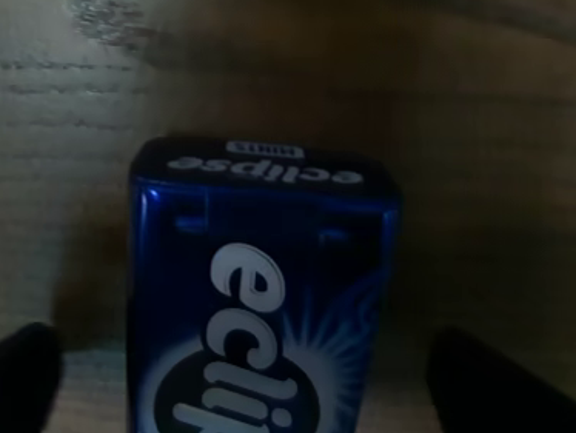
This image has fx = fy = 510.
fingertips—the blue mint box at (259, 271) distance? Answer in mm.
32 millimeters, roughly.
